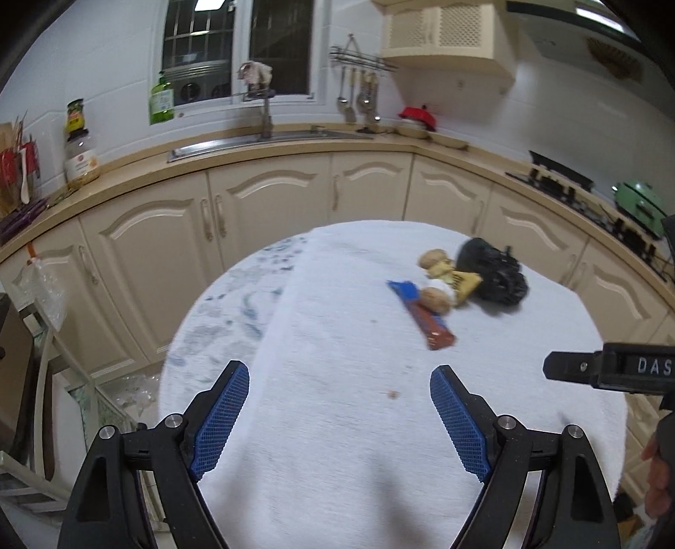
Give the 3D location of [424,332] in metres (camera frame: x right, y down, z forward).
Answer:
(0.095, 0.062, 0.272)

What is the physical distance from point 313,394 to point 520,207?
0.937 meters

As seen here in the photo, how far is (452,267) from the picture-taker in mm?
334

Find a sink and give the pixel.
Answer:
(269, 137)

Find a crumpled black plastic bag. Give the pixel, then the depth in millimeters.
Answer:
[494, 270], 303 millimeters

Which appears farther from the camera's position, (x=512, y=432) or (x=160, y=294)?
(x=160, y=294)

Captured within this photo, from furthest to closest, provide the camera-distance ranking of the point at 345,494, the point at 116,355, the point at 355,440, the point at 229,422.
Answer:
the point at 116,355, the point at 355,440, the point at 345,494, the point at 229,422

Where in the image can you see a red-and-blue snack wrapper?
(425, 317)

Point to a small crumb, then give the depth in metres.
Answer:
(394, 394), 0.209 metres

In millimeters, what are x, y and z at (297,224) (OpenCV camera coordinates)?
(-151, -190, 988)

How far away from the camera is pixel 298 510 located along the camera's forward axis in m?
0.123

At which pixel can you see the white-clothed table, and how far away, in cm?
(364,424), 18.5 cm

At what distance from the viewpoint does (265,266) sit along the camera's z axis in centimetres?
35.8

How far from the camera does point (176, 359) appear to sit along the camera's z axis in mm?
221

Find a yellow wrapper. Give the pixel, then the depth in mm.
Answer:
[460,280], 318 mm

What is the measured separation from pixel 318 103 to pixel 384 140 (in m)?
0.523

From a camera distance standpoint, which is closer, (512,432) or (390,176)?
(512,432)

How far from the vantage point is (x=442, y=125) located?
4.736 ft

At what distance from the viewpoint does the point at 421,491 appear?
0.446 feet

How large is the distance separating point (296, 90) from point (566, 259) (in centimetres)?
153.4

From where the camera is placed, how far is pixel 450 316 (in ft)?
0.969

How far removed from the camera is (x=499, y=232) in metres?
0.870

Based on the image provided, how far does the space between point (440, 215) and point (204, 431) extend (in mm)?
1181
